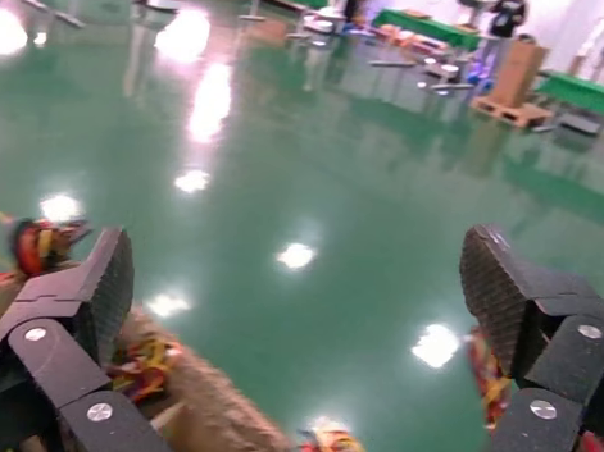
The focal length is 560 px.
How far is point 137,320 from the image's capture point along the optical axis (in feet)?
1.355

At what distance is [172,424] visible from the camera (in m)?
0.402

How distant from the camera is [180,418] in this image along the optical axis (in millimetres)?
408

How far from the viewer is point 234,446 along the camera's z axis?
386mm
